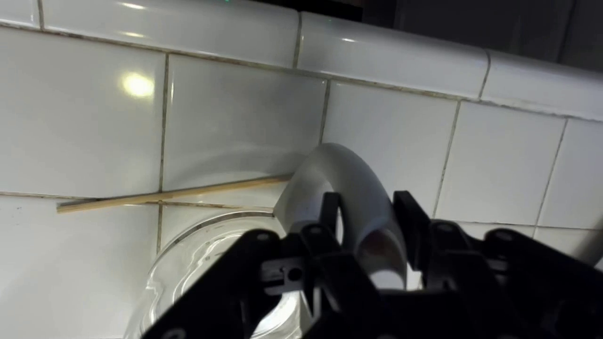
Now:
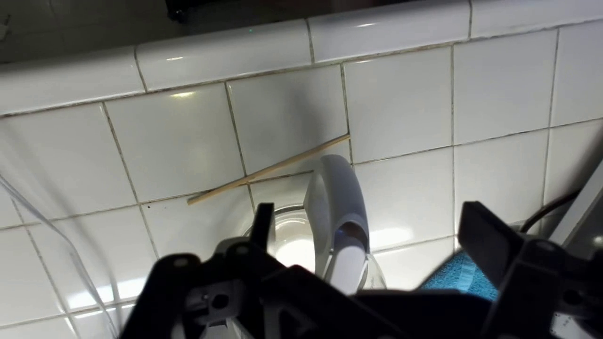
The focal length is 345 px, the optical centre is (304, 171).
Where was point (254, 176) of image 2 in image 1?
[172, 195]
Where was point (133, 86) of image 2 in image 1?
[21, 13]
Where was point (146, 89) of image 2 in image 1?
[42, 25]
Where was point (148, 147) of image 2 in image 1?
[19, 111]
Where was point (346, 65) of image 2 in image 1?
[335, 84]
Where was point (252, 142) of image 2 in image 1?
[183, 148]
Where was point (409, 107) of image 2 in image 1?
[394, 159]
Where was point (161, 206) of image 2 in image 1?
[12, 205]
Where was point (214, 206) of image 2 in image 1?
[99, 225]
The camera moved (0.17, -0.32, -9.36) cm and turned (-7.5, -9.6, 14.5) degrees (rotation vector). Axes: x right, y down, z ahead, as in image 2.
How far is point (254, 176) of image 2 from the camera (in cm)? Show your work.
Match in image 1: (172, 195)
Lens distortion: small
With the camera's turn undone = (172, 195) rotated by (7.5, 9.6, -14.5) degrees = (239, 174)
Parallax in x = 239 - 254 = -15 px
Pixels from centre = 239 - 304 = -65 px
Depth = (focal length * move right - pixels from centre * move ahead) / parallax = (345 * 0.17 - (-65) * (-9.36)) / (-15) = (58.65 - 608.4) / (-15) = -549.75 / (-15) = 36.6 cm
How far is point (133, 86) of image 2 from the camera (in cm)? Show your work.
Match in image 1: (21, 13)
Lens distortion: small
With the camera's turn undone = (21, 13) rotated by (7.5, 9.6, -14.5) degrees = (63, 45)
Parallax in x = 63 - 133 = -70 px
Pixels from centre = 63 - 304 = -241 px
Depth = (focal length * move right - pixels from centre * move ahead) / parallax = (345 * 0.17 - (-241) * (-9.36)) / (-70) = (58.65 - 2255.76) / (-70) = -2197.11 / (-70) = 31.4 cm
